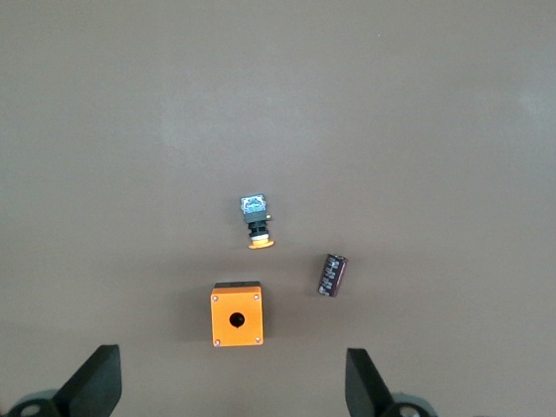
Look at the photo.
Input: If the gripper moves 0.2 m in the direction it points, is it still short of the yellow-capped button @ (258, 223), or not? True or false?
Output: true
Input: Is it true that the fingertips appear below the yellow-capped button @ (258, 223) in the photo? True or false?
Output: true
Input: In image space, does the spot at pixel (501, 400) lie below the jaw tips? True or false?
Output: true
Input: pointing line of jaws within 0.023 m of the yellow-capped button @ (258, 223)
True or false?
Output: true
